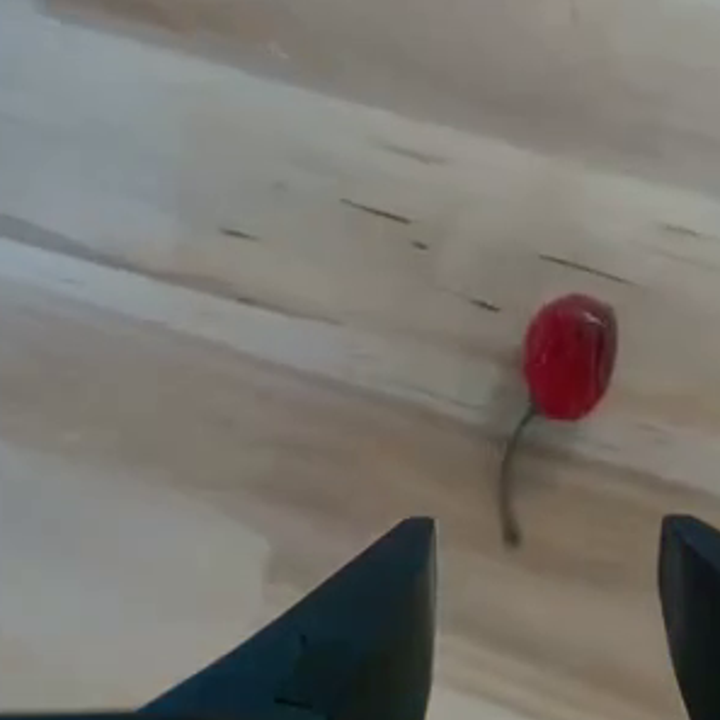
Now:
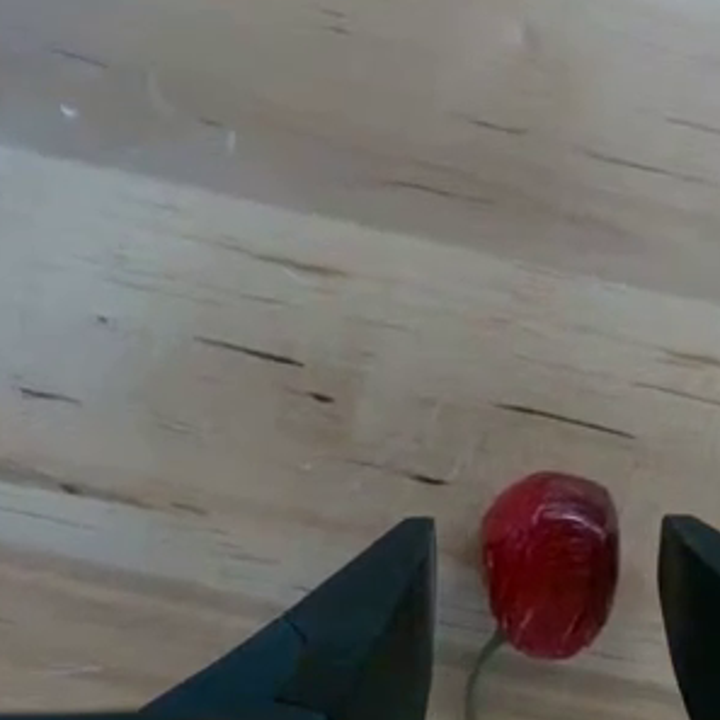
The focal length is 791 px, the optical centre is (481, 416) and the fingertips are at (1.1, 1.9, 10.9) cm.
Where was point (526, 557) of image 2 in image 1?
[556, 349]
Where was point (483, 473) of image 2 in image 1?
[527, 302]
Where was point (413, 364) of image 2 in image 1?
[485, 225]
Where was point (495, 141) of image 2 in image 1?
[549, 78]
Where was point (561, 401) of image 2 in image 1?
[585, 256]
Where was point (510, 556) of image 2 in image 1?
[544, 350]
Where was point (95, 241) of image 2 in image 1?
[281, 132]
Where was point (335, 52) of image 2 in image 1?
[448, 18]
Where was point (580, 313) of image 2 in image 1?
[603, 196]
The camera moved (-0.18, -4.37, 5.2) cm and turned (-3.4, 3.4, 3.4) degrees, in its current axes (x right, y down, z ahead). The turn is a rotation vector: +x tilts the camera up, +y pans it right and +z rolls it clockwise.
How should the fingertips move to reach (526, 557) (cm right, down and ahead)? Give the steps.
Match in image 1: (556, 349)
Lens distortion: small
Without the rotation = (556, 349) rotated by (3.4, -3.4, -3.4) degrees = (504, 299)
Disparity in y = 299 - 557 = -258 px
Pixels from centre = 299 - 416 = -117 px
Depth = (focal length × move down - pixels from centre × move ahead) / disparity = (791 × (-4.37) - (-117) × 5.2) / (-258) = (-3456.67 - (-608.4)) / (-258) = -2848.27 / (-258) = 11.0 cm
Right of the camera = (x - centre x) × depth / focal length = (526 - 481) × 11.0 / 791 = 0.6 cm
Down from the camera = (y - centre y) × depth / focal length = (557 - 416) × 11.0 / 791 = 2.0 cm
From the fingertips = (right, down, depth) - fingertips = (0.6, 2.0, 11.0) - (1.1, 1.9, 10.9) = (-0.5, 0.1, 0.1) cm
Between the fingers? yes
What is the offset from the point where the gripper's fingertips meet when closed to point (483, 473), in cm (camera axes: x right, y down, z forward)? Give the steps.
Match in image 1: (527, 302)
Lens distortion: small
Without the rotation = (527, 302) rotated by (3.4, -3.4, -3.4) degrees = (472, 253)
Disparity in y = 253 - 473 = -220 px
Pixels from centre = 253 - 416 = -163 px
Depth = (focal length × move down - pixels from centre × move ahead) / disparity = (791 × (-4.37) - (-163) × 5.2) / (-220) = (-3456.67 - (-847.6)) / (-220) = -2609.07 / (-220) = 11.9 cm
Right of the camera = (x - centre x) × depth / focal length = (483 - 481) × 11.9 / 791 = 0.0 cm
Down from the camera = (y - centre y) × depth / focal length = (473 - 416) × 11.9 / 791 = 0.9 cm
From the fingertips = (right, down, depth) - fingertips = (0.0, 0.9, 11.9) - (1.1, 1.9, 10.9) = (-1.1, -1.0, 1.0) cm
Between the fingers? maybe
